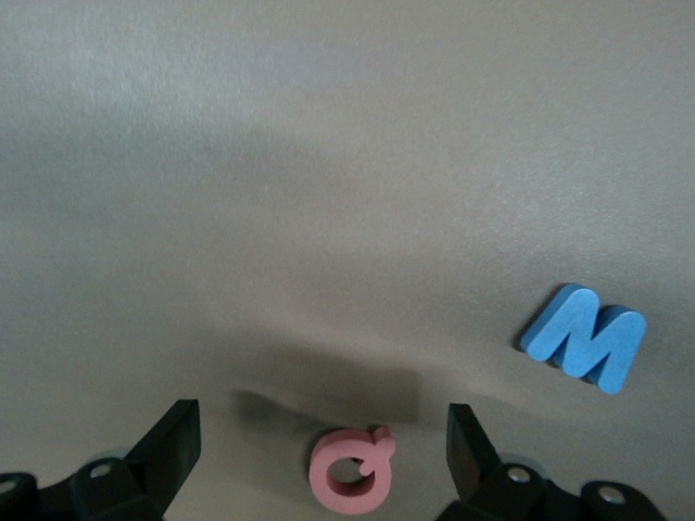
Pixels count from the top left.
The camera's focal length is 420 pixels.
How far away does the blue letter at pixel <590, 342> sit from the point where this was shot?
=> Roughly 149 mm.
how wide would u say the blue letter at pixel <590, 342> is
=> About 36 mm.
